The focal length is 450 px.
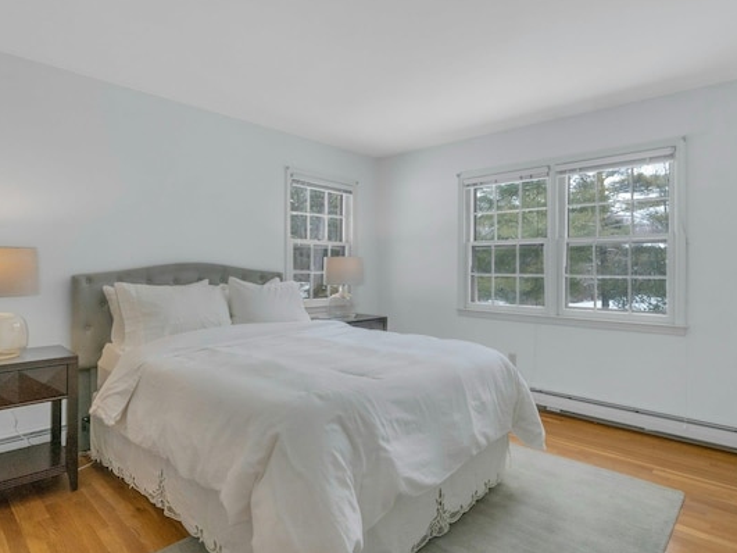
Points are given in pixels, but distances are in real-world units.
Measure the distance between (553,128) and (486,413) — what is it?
273cm

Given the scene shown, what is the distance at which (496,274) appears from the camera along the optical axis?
428 cm

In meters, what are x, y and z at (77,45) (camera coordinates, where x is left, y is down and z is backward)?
(1.69, -1.34, -2.63)

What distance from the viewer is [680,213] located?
3.21 metres

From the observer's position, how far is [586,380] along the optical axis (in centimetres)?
364

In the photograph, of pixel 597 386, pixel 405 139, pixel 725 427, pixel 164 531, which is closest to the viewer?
pixel 164 531

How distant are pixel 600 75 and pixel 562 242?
4.45 feet

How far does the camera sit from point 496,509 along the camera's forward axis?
224cm

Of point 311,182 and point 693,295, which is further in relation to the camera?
point 311,182

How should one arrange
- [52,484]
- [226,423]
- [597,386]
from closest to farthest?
[226,423], [52,484], [597,386]

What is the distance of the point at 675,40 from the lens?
251 cm

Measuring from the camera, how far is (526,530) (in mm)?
2067

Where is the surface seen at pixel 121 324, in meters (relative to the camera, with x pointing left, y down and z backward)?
(1.57, 0.31, -2.89)

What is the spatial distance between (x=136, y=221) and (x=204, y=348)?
4.52ft

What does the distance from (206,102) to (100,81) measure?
70 centimetres

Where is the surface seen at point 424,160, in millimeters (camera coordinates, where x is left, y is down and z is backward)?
(-593, -1230, -4771)

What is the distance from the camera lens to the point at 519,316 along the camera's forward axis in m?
4.04

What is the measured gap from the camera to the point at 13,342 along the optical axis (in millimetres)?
2478

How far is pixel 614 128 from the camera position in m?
3.50

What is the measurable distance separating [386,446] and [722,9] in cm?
263

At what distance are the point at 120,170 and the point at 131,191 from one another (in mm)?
155

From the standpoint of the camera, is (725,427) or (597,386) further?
(597,386)

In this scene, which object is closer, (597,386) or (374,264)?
(597,386)
